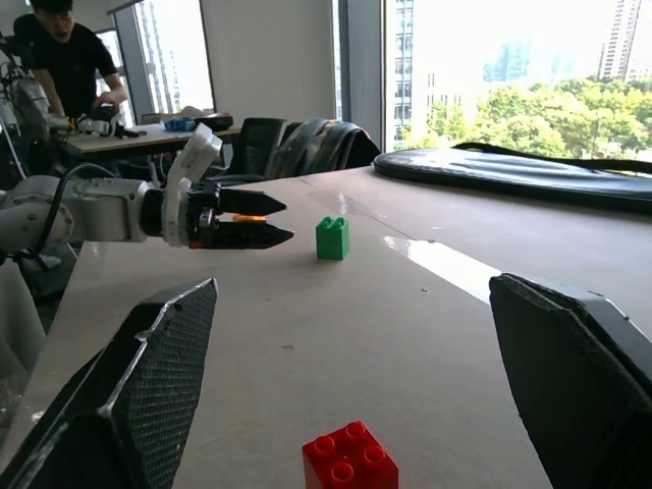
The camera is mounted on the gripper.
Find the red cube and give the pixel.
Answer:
(349, 462)
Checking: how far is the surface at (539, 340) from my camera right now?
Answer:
3.0 inches
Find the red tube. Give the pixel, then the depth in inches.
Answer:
not in frame
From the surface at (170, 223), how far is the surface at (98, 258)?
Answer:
6.2 inches
